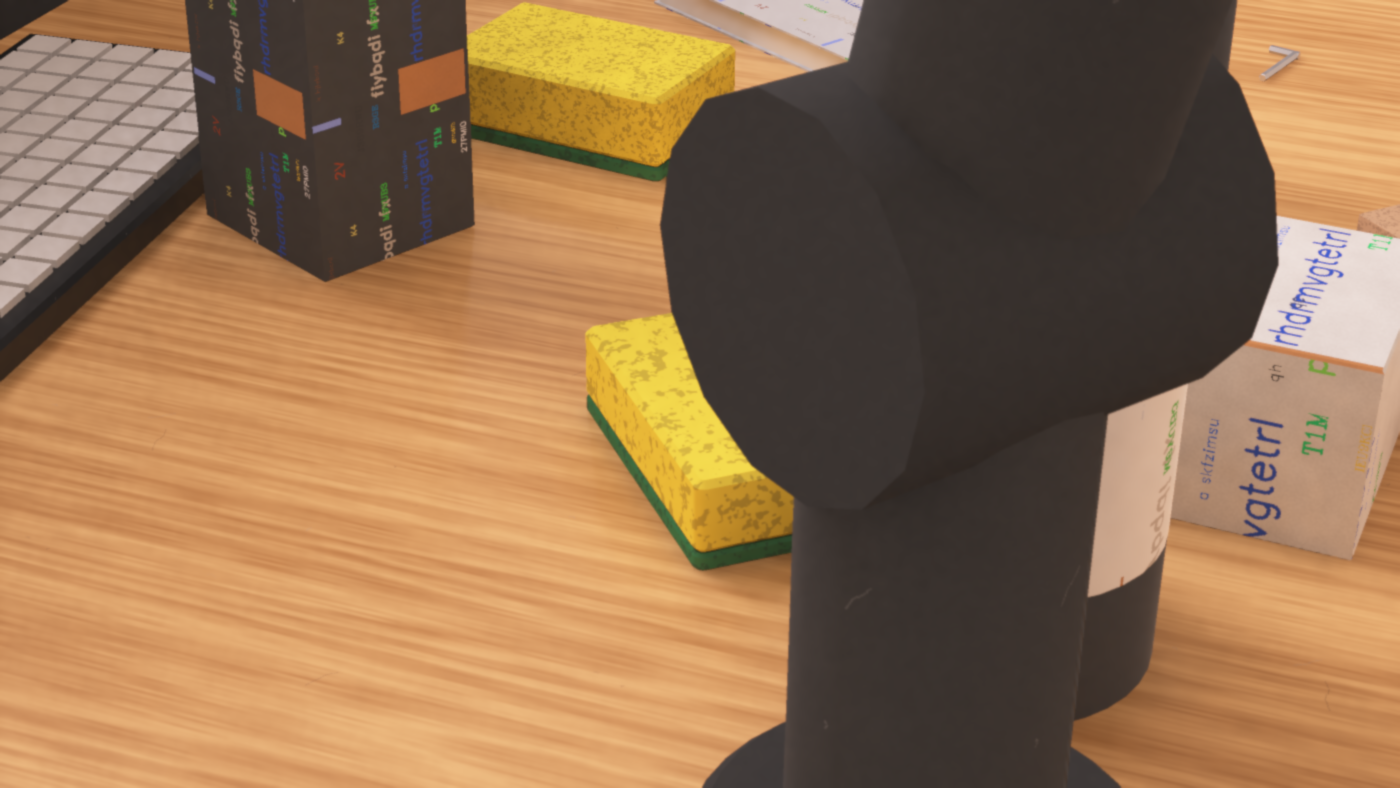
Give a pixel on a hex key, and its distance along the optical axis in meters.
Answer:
(1281, 63), 1.023 meters

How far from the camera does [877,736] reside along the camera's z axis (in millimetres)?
488

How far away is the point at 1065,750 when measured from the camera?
505mm

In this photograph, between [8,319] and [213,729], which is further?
[8,319]

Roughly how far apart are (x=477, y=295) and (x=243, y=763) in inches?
10.37

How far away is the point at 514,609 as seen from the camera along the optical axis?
670 millimetres

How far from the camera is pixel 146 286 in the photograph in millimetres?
838

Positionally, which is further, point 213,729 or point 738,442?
point 213,729

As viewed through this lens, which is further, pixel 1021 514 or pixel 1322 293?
pixel 1322 293

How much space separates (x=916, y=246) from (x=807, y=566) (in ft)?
0.327

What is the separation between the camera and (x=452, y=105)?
852 mm

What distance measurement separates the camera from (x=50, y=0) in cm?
114.0

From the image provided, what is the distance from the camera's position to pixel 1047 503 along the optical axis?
461mm

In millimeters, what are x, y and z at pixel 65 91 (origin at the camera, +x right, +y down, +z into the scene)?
(-253, -121, 946)

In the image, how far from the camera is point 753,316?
450 mm

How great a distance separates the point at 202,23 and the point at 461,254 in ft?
0.403

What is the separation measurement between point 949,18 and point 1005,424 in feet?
0.255

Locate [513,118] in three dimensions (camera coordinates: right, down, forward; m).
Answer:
(-0.074, -0.109, 0.936)
